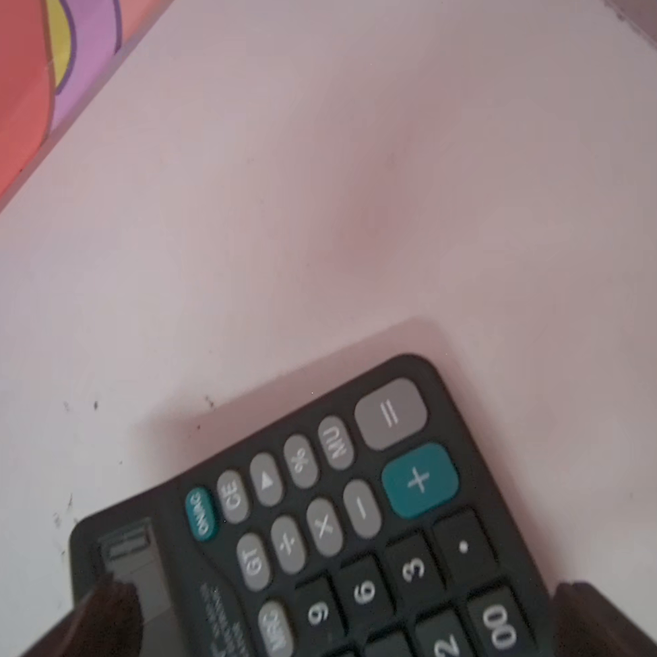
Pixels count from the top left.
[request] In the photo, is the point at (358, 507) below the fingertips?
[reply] no
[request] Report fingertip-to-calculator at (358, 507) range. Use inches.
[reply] 2.2 in
